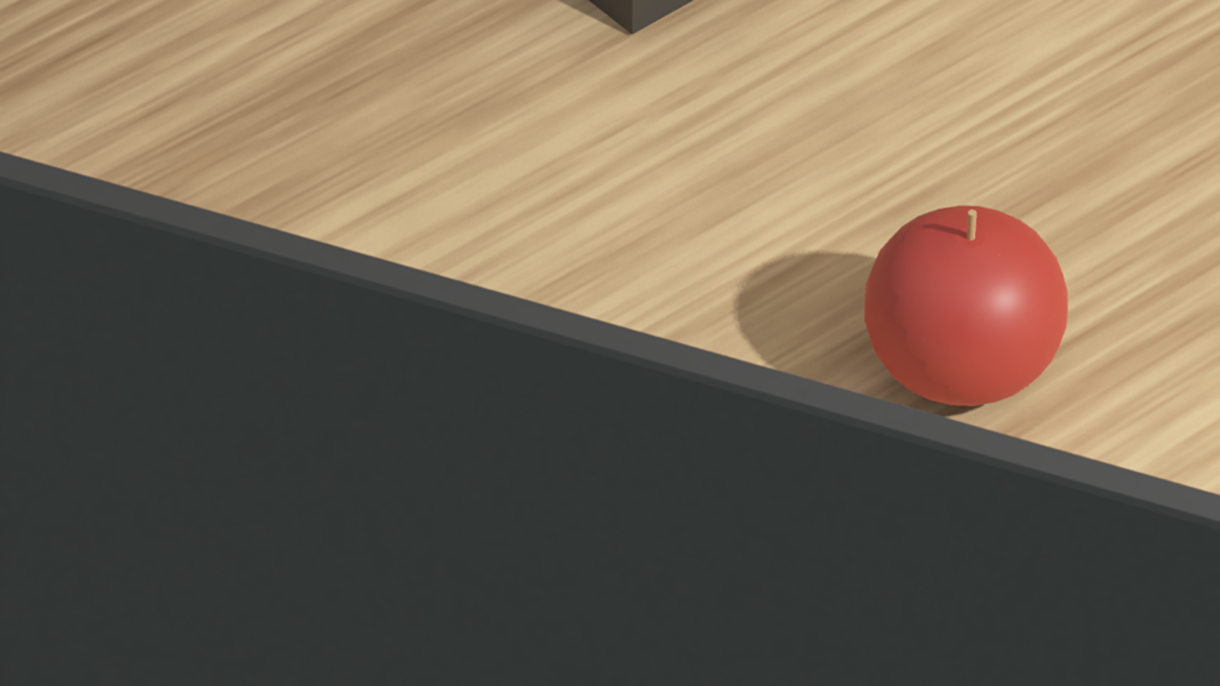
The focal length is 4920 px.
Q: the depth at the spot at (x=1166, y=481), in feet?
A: 2.8 ft
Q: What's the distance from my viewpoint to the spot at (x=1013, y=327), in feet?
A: 4.8 ft
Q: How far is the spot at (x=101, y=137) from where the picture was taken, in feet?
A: 5.2 ft
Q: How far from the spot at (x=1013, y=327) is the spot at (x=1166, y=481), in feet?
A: 2.0 ft
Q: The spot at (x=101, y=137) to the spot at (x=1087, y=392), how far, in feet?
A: 1.1 ft
